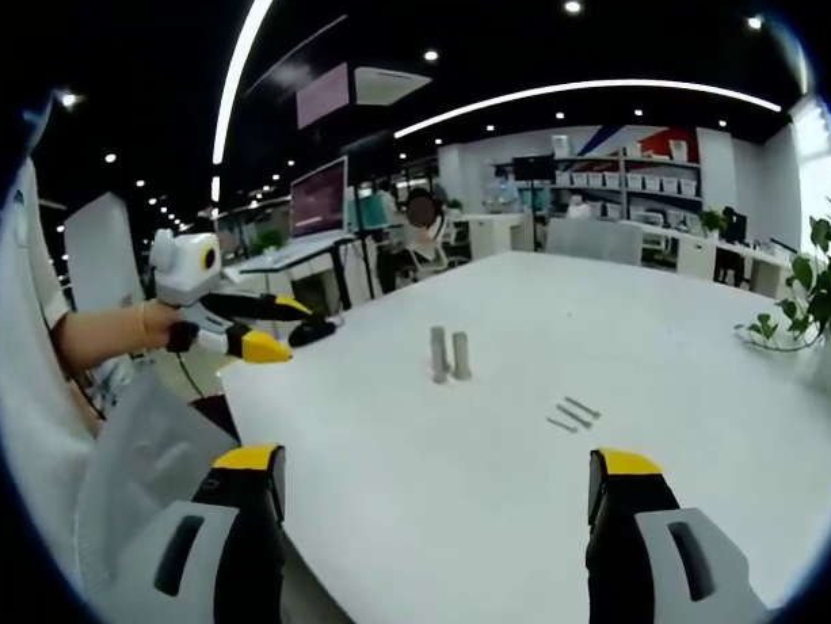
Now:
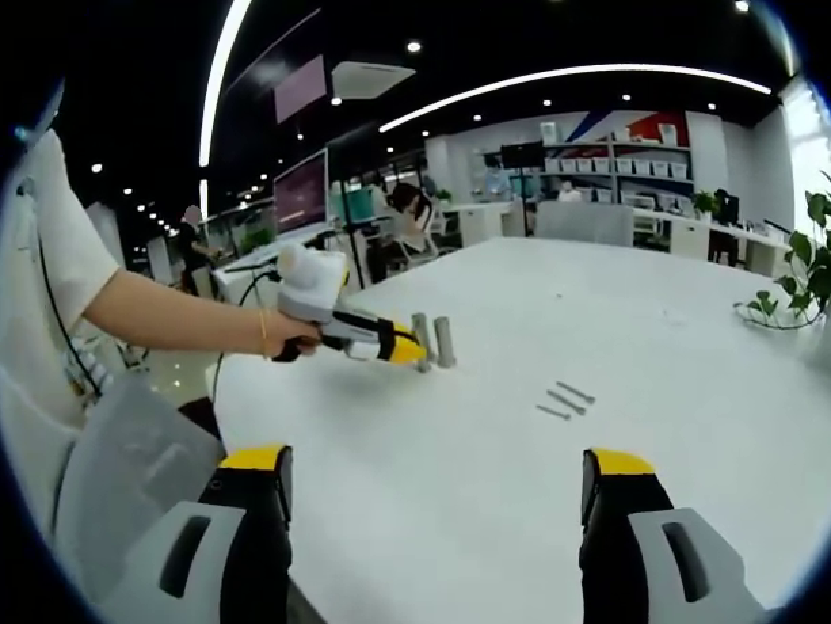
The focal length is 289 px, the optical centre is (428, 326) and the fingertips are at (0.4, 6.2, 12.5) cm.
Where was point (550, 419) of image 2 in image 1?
[558, 431]
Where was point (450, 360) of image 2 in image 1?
[466, 372]
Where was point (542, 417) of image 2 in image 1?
[551, 429]
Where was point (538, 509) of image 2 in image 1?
[547, 513]
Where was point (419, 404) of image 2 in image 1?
[433, 413]
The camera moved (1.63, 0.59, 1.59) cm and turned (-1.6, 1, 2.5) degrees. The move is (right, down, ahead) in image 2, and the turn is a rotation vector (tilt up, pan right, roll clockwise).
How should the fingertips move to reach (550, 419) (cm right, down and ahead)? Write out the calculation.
Match in image 1: (558, 431)
Lens distortion: too large to triangulate
Depth ≈ 25.9 cm
Right of the camera ≈ 12.2 cm
Down from the camera ≈ 9.3 cm
Offset = (right, down, depth) − fingertips = (12.2, 9.3, 25.9) − (0.4, 6.2, 12.5) = (11.8, 3.1, 13.4) cm
Would closing now pinch that exact spot? no
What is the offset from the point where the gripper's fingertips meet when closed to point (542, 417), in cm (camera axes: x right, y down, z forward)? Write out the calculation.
Match in image 1: (551, 429)
Lens distortion: too large to triangulate
Depth ≈ 26.4 cm
Right of the camera ≈ 11.5 cm
Down from the camera ≈ 9.1 cm
Offset = (right, down, depth) − fingertips = (11.5, 9.1, 26.4) − (0.4, 6.2, 12.5) = (11.1, 2.9, 13.9) cm
Would closing now pinch that exact spot? no
